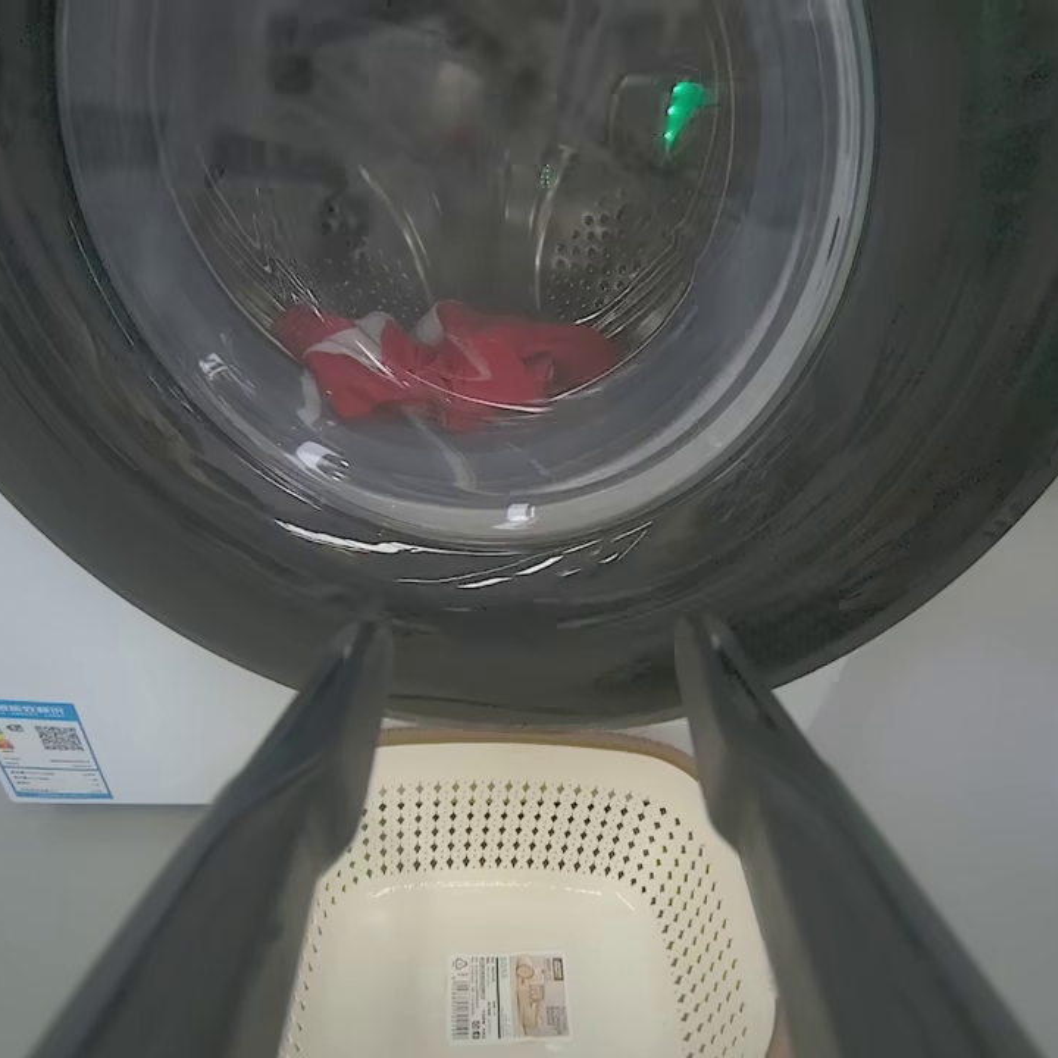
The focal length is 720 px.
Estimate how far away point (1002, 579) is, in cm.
95.8
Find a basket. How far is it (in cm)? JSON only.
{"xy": [534, 923], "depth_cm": 50.7}
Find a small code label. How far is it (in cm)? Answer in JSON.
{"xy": [507, 997], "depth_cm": 46.5}
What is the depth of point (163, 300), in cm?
33.4
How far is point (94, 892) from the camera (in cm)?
48.8
